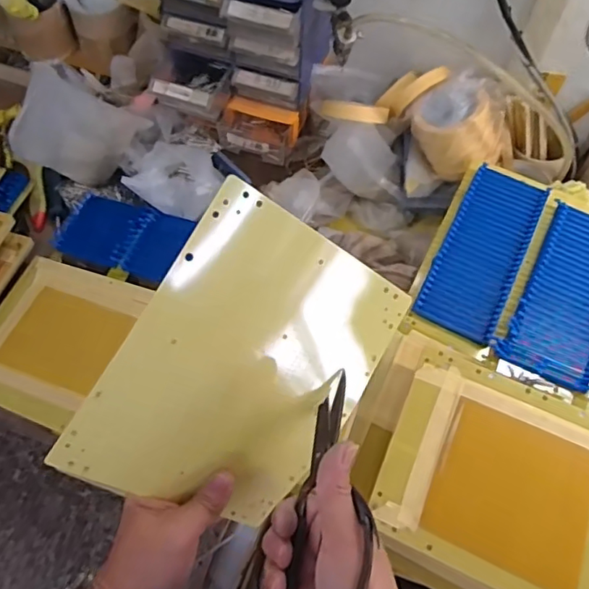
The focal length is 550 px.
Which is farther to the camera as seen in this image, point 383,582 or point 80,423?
point 80,423

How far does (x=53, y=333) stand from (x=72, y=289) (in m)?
0.063

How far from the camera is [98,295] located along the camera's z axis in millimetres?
764

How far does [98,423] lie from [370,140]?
1.809 feet

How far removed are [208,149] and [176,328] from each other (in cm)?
53.1

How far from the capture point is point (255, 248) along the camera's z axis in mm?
401

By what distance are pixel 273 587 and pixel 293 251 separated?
230 millimetres

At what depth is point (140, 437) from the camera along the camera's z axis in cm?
41.7

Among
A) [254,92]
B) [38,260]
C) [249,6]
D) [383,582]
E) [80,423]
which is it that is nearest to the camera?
[383,582]

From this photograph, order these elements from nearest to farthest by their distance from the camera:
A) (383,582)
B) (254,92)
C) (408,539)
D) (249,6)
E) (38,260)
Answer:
(383,582)
(408,539)
(249,6)
(38,260)
(254,92)

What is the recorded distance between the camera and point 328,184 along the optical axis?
0.856m

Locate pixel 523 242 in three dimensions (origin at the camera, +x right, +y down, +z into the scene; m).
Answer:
(0.300, -0.070, 0.719)

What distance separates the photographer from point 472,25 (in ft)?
2.578

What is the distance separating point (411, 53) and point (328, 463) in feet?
2.236

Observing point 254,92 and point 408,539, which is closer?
point 408,539

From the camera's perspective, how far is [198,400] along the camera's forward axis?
0.422 m

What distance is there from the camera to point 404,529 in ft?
1.754

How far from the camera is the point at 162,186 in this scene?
769 millimetres

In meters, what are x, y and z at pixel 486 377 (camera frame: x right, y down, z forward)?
(0.206, 0.088, 0.598)

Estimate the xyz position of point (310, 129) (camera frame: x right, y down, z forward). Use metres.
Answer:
(0.028, -0.280, 0.916)

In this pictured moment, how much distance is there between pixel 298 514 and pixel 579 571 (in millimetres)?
310

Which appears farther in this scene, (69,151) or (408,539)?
(69,151)

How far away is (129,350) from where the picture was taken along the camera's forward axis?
389 mm
